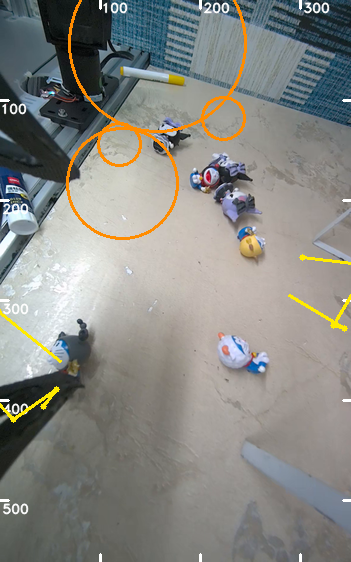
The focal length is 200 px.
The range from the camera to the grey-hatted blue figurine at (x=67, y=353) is sixteen centimetres.
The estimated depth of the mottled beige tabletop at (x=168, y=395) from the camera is eighteen centimetres.
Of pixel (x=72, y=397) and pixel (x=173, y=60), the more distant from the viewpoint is pixel (x=173, y=60).
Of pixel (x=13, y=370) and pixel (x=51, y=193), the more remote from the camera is pixel (x=51, y=193).
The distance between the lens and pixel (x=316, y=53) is forty-nine centimetres.
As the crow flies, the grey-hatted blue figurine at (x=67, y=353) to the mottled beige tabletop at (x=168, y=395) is nine centimetres.
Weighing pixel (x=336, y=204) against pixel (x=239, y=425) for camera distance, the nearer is pixel (x=239, y=425).
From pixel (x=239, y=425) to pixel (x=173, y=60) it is eighty-two centimetres.
